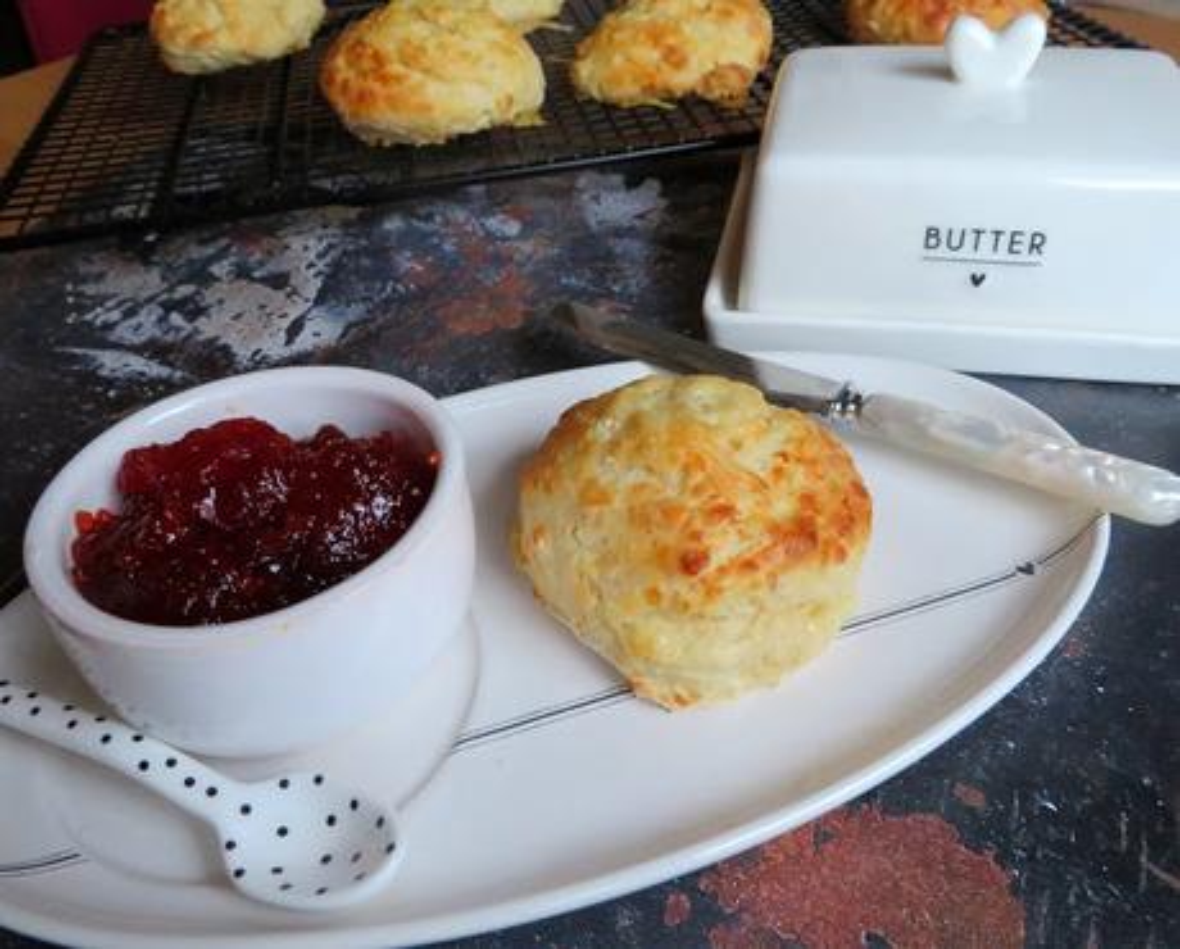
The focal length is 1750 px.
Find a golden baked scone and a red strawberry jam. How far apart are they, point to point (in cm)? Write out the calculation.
Golden baked scone: pixel (693, 534), depth ≈ 32.7 cm
Red strawberry jam: pixel (247, 521), depth ≈ 31.9 cm
Difference in the image plane ≈ 8.2 cm
Depth difference = 32.7 − 31.9 = 0.8 cm
Straight-line distance = √(difference in the image plane² + depth difference²) = √(8.2² + 0.8²) = 8.2 cm
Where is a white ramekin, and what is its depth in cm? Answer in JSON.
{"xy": [283, 645], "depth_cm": 29.6}
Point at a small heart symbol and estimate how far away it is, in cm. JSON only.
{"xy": [994, 52], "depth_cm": 42.7}
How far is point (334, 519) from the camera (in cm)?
31.4
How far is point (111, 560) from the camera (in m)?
0.309
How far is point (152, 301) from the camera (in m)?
0.511
